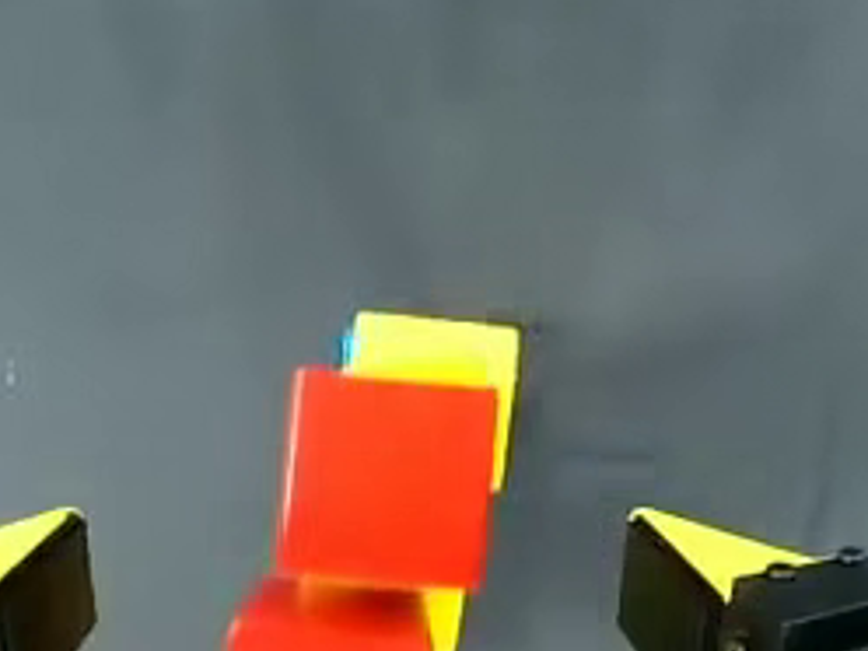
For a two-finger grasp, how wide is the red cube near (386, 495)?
29 mm
